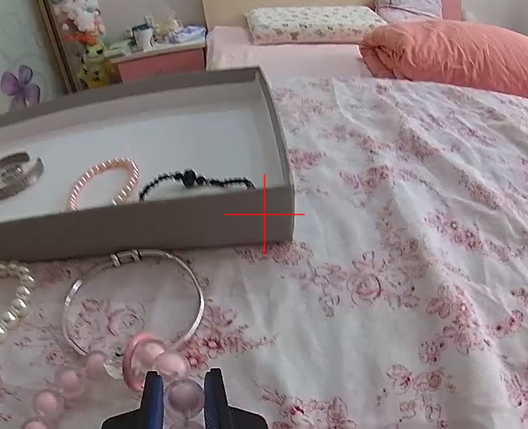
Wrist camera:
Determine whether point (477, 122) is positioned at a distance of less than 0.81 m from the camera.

Yes

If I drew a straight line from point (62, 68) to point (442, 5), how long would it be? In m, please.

2.24 m or so.

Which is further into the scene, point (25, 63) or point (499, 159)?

Point (25, 63) is the farther one.

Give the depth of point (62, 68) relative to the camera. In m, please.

Its depth is about 2.03 m.

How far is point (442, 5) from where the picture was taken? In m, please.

The depth is 1.85 m.

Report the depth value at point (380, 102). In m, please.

About 0.36 m from the camera.

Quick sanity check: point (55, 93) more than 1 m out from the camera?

Yes

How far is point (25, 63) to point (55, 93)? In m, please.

~0.33 m

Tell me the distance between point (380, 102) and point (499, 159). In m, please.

About 0.13 m, straight-line.

